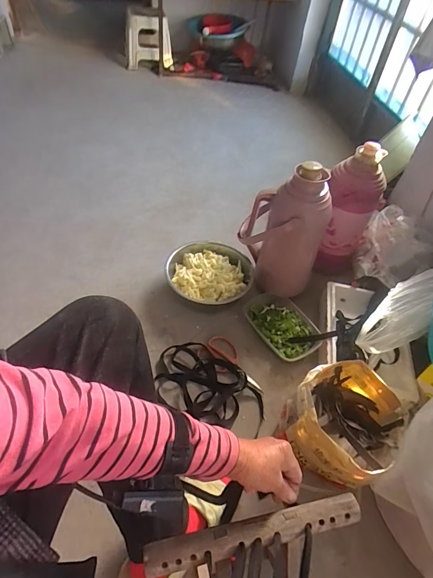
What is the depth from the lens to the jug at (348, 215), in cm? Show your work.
Edge pixels: (365, 142), (343, 269)
Real size parallel to the image plane ≈ 36.8 cm
Size in pixels = √((365 − 343)² + (269 − 142)²) = 129 px
Focal length ≈ 350 px
Distance = focal length × real size ÷ size in pixels = 350 × 36.8 ÷ 129 = 99.8 cm
